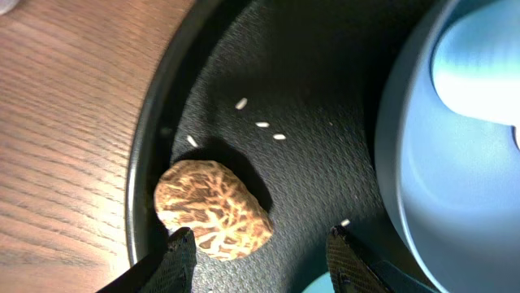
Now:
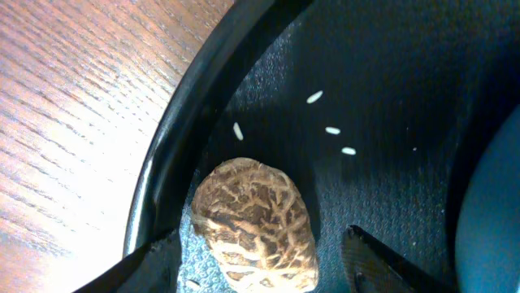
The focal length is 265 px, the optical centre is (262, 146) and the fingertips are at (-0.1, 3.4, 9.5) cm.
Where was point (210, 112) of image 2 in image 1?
[167, 131]
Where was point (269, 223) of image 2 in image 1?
[211, 197]
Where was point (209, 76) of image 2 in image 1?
[157, 107]
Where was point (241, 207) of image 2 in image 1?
[187, 194]
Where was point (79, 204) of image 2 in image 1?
[90, 222]
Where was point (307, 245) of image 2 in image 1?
[245, 202]
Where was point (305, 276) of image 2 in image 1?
[254, 225]
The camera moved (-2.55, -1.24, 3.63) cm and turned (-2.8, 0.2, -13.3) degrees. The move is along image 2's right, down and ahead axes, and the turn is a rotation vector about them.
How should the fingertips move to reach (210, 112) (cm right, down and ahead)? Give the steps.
Match in image 1: (167, 131)
Lens distortion: small
Corrected for the turn = (167, 131) rotated by (2.8, -0.2, 13.3) degrees = (173, 96)
Parallax in x = 173 - 210 = -37 px
Pixels from centre = 173 - 262 = -89 px
Depth = (focal length * move right - pixels from centre * move ahead) / parallax = (265 * (-2.55) - (-89) * 3.63) / (-37) = (-675.75 - (-323.07)) / (-37) = -352.68 / (-37) = 9.5 cm
Right of the camera = (x - centre x) * depth / focal length = (210 - 262) * 9.5 / 265 = -1.9 cm
Down from the camera = (y - centre y) * depth / focal length = (112 - 146) * 9.5 / 265 = -1.2 cm
From the fingertips = (right, down, depth) - fingertips = (-1.9, -1.2, 9.5) - (-0.1, 3.4, 9.5) = (-1.8, -4.6, 0.0) cm
Between the fingers? no
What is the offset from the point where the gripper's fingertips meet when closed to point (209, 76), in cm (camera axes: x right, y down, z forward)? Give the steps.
Match in image 1: (157, 107)
Lens distortion: small
Corrected for the turn = (157, 107) rotated by (2.8, -0.2, 13.3) degrees = (168, 70)
Parallax in x = 168 - 209 = -41 px
Pixels from centre = 168 - 262 = -94 px
Depth = (focal length * move right - pixels from centre * move ahead) / parallax = (265 * (-2.55) - (-94) * 3.63) / (-41) = (-675.75 - (-341.22)) / (-41) = -334.53 / (-41) = 8.2 cm
Right of the camera = (x - centre x) * depth / focal length = (209 - 262) * 8.2 / 265 = -1.6 cm
Down from the camera = (y - centre y) * depth / focal length = (76 - 146) * 8.2 / 265 = -2.2 cm
From the fingertips = (right, down, depth) - fingertips = (-1.6, -2.2, 8.2) - (-0.1, 3.4, 9.5) = (-1.5, -5.6, -1.3) cm
Between the fingers? no
